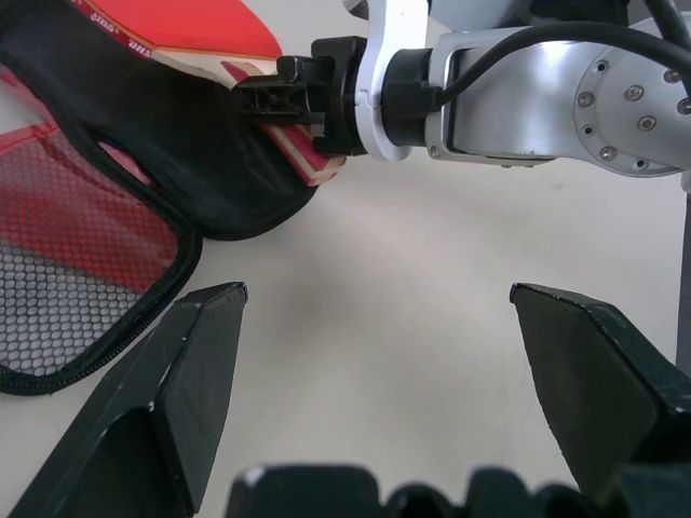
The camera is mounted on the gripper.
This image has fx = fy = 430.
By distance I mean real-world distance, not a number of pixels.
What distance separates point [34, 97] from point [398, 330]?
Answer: The distance is about 24.9 cm.
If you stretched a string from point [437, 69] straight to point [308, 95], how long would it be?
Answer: I'd say 6.7 cm.
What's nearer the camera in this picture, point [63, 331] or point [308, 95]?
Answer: Point [63, 331] is nearer the lens.
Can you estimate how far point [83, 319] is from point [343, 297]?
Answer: It's about 12.8 cm.
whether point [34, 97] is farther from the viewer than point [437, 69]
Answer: yep
